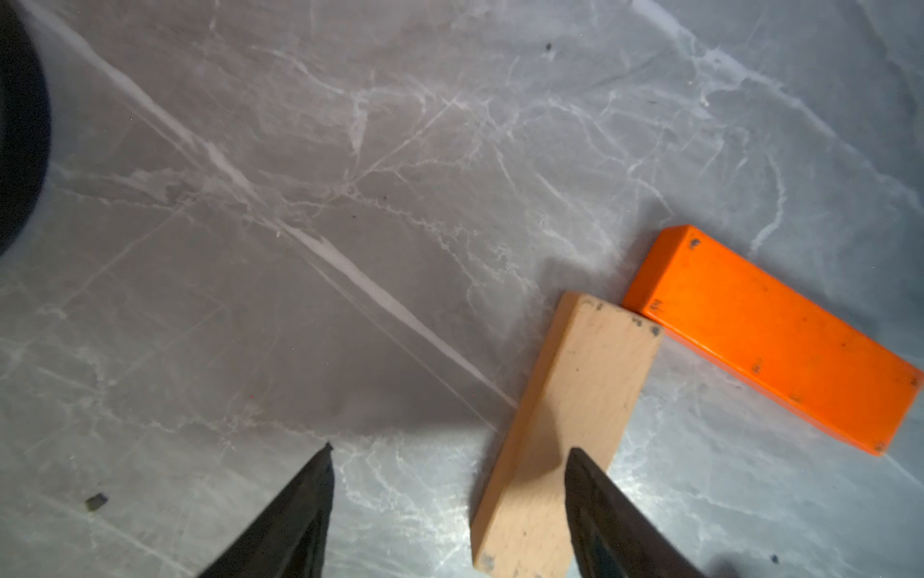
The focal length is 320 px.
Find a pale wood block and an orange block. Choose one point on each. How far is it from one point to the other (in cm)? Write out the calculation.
Pale wood block: pixel (601, 344), depth ~ 10.0 cm
Orange block: pixel (752, 326), depth ~ 9.9 cm
Gap in the image plane ~ 4.6 cm
Depth gap = 10.0 - 9.9 = 0.1 cm
Total distance = sqrt(gap in the image plane**2 + depth gap**2) = sqrt(4.6**2 + 0.1**2) = 4.6 cm
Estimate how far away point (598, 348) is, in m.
0.100
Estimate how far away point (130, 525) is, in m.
0.115
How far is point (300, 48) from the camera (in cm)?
10.8
